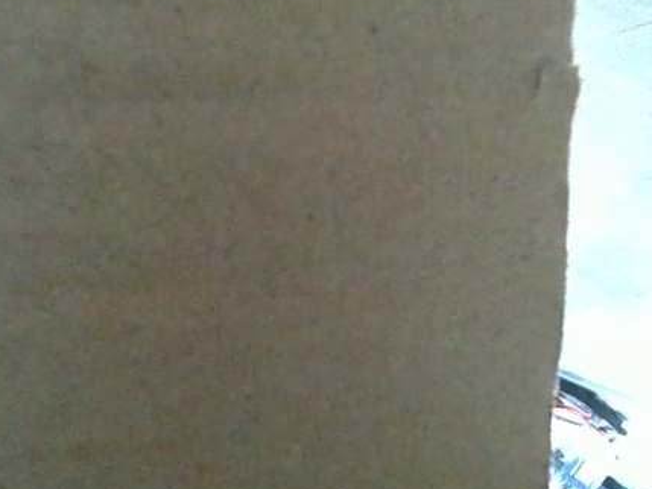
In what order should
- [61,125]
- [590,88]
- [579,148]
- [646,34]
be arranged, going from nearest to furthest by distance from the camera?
[61,125] → [646,34] → [590,88] → [579,148]

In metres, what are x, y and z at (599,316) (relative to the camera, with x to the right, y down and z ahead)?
(0.139, 0.037, 0.315)

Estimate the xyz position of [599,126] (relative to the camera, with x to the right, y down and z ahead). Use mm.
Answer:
(73, -31, 169)

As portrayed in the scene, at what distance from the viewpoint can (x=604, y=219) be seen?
0.708 ft

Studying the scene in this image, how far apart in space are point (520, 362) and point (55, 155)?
4.6cm

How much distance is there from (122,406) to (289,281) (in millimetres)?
19

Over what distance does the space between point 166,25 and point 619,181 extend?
0.169 metres

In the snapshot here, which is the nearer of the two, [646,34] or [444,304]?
[444,304]

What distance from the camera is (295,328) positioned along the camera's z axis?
0.054m

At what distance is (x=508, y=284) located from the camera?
0.186 ft

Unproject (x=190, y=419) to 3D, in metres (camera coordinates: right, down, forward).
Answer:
(-0.012, 0.016, 0.053)

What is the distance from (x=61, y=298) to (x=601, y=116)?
0.153 metres

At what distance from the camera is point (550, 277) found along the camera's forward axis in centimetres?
5.8

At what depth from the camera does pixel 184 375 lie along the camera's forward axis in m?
0.053

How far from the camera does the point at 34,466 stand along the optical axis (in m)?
0.051

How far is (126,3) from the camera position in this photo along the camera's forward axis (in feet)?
0.169

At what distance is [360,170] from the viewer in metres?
0.054

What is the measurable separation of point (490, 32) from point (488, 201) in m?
0.015

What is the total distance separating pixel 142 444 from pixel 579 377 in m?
0.496

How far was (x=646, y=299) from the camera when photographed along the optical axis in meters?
0.256

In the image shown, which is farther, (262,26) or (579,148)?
(579,148)

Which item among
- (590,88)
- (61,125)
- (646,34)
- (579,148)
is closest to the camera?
(61,125)

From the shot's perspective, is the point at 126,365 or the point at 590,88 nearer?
the point at 126,365
